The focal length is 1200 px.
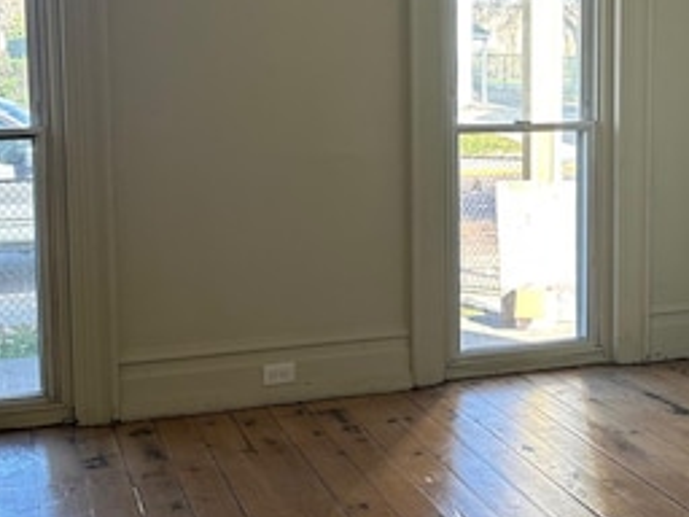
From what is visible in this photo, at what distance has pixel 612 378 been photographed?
500cm

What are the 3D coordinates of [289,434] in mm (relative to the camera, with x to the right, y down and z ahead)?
(-185, 625, 4425)

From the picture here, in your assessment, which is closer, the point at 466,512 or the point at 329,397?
the point at 466,512

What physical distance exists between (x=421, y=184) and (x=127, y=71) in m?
1.19

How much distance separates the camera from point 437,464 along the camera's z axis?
13.2ft

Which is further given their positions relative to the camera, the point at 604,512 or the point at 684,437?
the point at 684,437

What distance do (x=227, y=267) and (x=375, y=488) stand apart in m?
1.24

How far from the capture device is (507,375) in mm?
5084

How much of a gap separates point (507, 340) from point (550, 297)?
0.27m

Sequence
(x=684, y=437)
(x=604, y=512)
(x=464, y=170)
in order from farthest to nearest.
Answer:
(x=464, y=170) > (x=684, y=437) > (x=604, y=512)

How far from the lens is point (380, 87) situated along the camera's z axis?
4.76m

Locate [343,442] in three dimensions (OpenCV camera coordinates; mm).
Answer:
(5, 640, 4296)

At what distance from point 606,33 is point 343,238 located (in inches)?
56.3

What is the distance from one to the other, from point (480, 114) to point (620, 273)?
0.93 m

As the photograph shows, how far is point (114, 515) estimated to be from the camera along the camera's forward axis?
146 inches

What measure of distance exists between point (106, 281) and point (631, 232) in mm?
2167

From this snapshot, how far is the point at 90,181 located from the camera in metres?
4.51

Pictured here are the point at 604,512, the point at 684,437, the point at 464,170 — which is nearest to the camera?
the point at 604,512

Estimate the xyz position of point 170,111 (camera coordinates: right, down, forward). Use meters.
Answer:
(-0.63, -0.54, 4.57)

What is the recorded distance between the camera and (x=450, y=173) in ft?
16.1

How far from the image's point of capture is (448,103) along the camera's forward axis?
485cm

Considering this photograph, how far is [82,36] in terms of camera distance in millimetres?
4426

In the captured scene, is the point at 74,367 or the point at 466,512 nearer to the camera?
the point at 466,512
